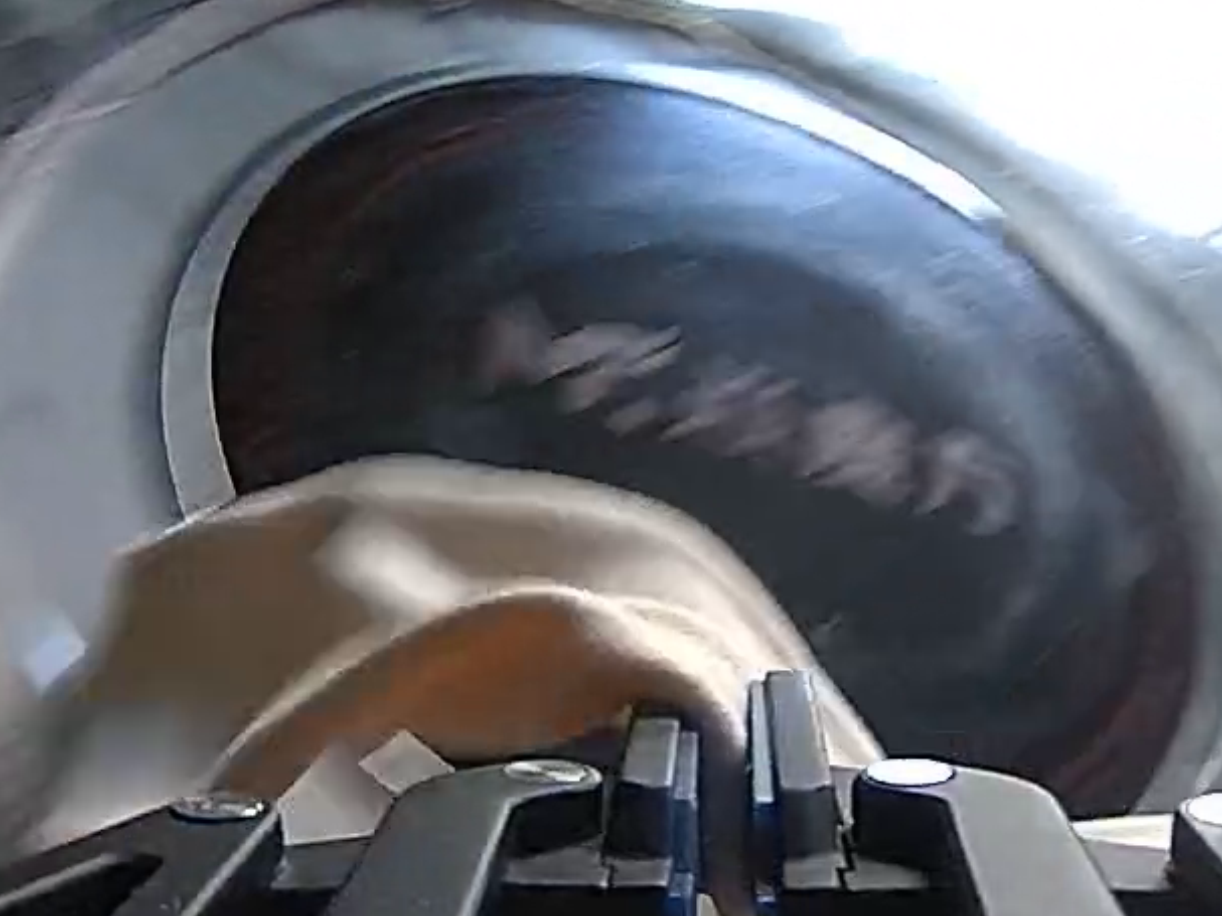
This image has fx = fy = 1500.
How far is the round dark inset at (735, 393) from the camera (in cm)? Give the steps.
Actual size ≈ 21.8 cm
Opposite edges: (263, 207), (1204, 579)
Size in pixels = sqrt((1204 - 263)^2 + (579 - 207)^2) = 1012 px
Distance = focal length * actual size / size in pixels = 1500 * 21.8 / 1012 = 32.3 cm
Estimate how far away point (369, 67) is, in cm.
34.3
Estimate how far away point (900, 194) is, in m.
0.384
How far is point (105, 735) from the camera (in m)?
0.194
